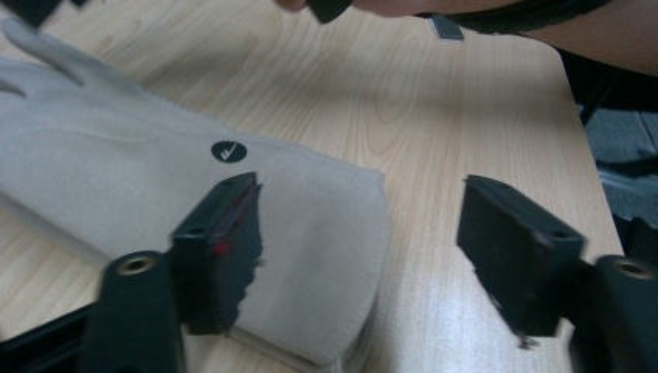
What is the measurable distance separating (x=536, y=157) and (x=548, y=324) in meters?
0.154

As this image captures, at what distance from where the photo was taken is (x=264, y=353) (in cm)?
12.4

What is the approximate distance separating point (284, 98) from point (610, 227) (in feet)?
0.647

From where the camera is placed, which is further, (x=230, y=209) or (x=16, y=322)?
(x=16, y=322)

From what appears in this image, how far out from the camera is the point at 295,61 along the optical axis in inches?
10.04

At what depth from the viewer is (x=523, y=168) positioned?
193mm

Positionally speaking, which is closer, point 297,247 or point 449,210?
point 297,247

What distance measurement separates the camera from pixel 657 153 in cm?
111.7

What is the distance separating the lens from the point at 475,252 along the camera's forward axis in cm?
9.2

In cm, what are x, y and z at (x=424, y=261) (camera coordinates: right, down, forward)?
(4.3, 3.4, 15.2)

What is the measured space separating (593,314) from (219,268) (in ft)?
0.240

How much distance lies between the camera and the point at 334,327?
11.6 cm

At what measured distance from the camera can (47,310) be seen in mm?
129

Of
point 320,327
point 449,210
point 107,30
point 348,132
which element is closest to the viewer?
point 320,327

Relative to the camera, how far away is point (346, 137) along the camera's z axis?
0.665ft

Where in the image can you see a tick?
(227,151)

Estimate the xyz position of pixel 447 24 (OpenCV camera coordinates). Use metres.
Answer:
(0.107, -0.147, 0.303)

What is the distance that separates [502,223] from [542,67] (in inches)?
9.81
